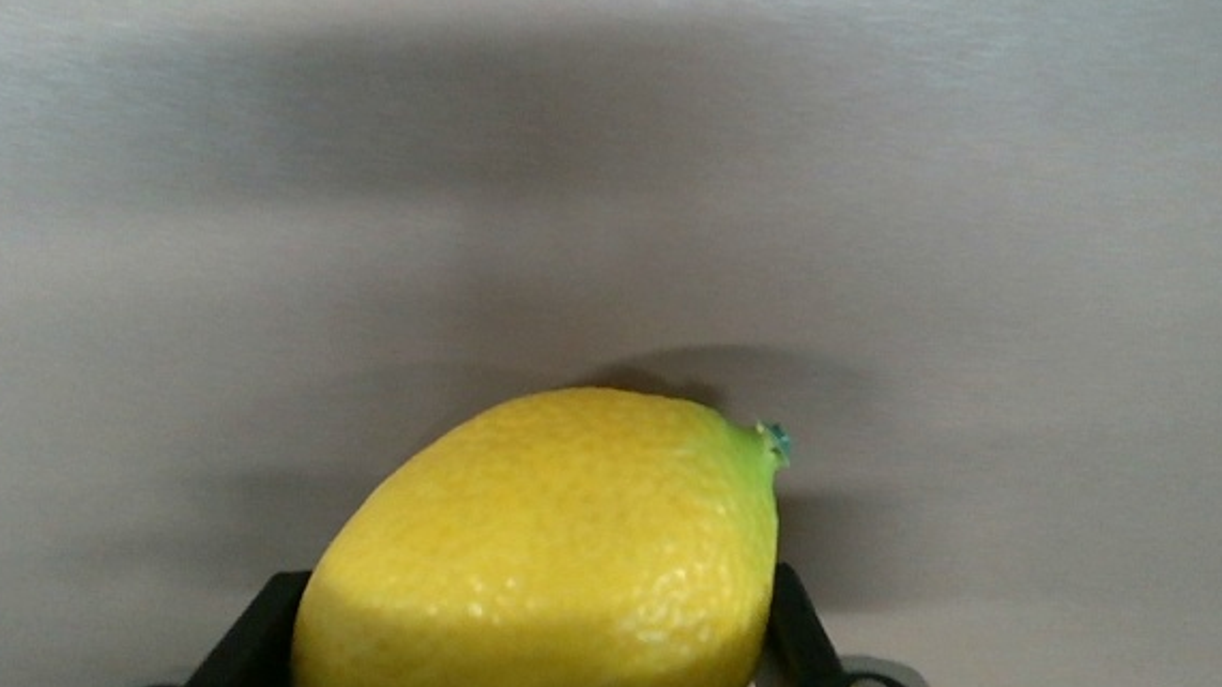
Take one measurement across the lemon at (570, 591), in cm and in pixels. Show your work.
Real span ~ 7.0 cm
Edge pixels: (307, 591), (769, 591)
Span in the image = 769 - 307 = 462 px
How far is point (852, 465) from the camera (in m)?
0.152
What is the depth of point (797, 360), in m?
0.148
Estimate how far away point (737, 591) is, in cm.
12.0
